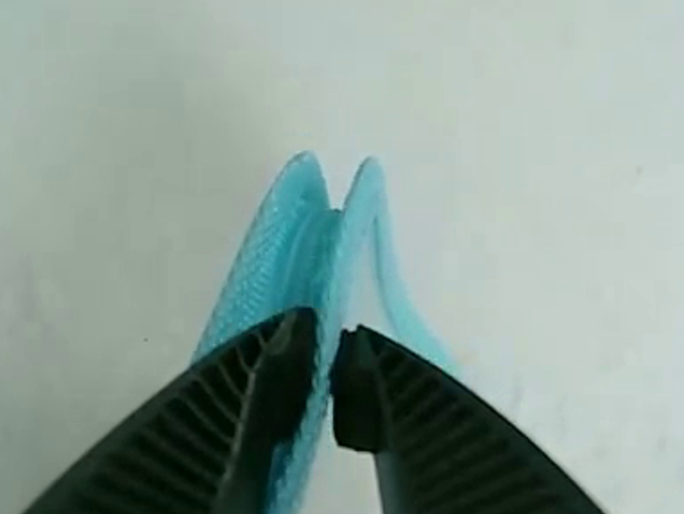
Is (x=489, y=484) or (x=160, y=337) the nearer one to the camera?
(x=489, y=484)

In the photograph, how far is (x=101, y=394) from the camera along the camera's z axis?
11.28 inches

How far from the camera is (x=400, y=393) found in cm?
11.4

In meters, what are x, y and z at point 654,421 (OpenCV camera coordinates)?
(0.102, 0.054, 0.271)

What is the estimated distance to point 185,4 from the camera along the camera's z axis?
290 millimetres

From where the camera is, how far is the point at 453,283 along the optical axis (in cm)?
27.7

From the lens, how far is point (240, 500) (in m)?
0.101

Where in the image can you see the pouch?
(317,214)

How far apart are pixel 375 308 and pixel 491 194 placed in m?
0.056

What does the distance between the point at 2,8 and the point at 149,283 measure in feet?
0.381

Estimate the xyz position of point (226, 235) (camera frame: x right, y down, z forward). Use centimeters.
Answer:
(-4.1, -0.8, 28.5)

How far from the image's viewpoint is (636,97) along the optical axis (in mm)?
274

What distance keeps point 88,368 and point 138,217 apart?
5.5cm

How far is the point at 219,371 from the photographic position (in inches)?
4.62

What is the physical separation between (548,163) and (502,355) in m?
0.067

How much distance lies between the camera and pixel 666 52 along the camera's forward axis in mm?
274

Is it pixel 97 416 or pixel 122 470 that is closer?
pixel 122 470

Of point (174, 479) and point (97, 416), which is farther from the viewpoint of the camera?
point (97, 416)
